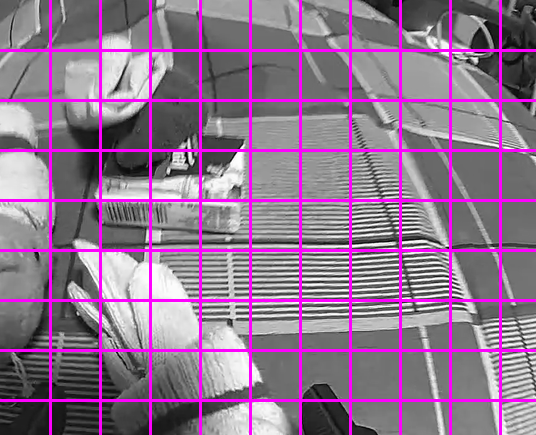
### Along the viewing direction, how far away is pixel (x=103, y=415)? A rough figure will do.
Maybe 0.13 metres.

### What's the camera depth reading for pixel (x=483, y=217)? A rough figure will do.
Roughly 0.24 metres from the viewpoint.

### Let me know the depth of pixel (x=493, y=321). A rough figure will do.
0.19 metres or so.

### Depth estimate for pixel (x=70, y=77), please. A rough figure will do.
Close to 0.22 metres.

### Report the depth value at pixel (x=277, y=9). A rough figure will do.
Its depth is about 0.38 metres.

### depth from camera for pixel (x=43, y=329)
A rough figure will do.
It's roughly 0.15 metres from the lens.

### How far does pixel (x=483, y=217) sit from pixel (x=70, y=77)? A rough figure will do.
Approximately 0.29 metres.

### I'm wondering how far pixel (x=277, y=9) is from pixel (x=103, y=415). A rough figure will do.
roughly 0.40 metres

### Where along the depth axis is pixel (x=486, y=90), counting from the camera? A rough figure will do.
Depth: 0.38 metres.

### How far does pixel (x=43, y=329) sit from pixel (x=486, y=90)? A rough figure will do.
Around 0.48 metres.

